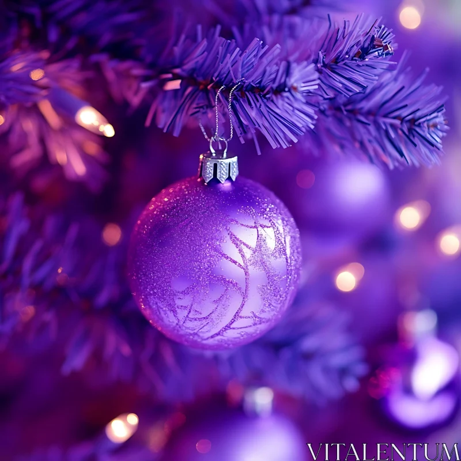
the christmas tree branch at (386, 121) grasp width: 3.8 cm
the ornament cap at (220, 167)_width: 1.6 cm
the purple christmas ornament at (215, 257) real width: 6.7 cm
width across the ornament hanging loop at (217, 118): 1.4 cm
